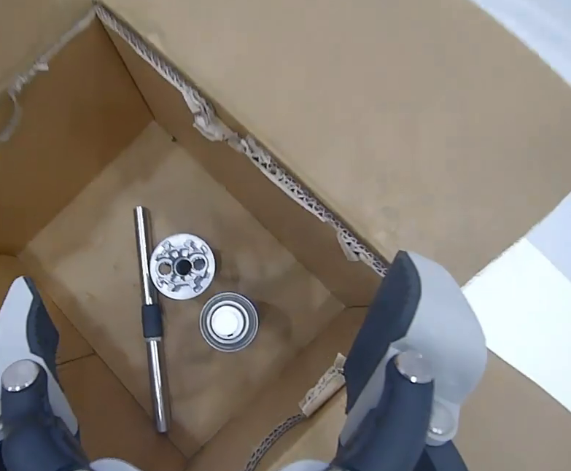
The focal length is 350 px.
Q1. Distance from the metal rod at [152, 324] to the small spray can at [230, 321]?
A) 3.0 inches
B) 2.1 inches
A1. A) 3.0 inches

Q2. Next: depth of the metal rod at [152, 324] minus depth of the spot at pixel [467, 76].
A) 5.2 inches
B) 22.5 inches
C) 10.8 inches
D) 46.8 inches
A2. A) 5.2 inches

Q3. depth from camera for the spot at pixel [189, 41]
A) 4.0 inches
B) 8.6 inches
A3. B) 8.6 inches

Q4. depth from camera for the perforated metal disc at [181, 266]
A) 26.2 inches
B) 12.2 inches
C) 119.4 inches
D) 55.9 inches
A4. B) 12.2 inches

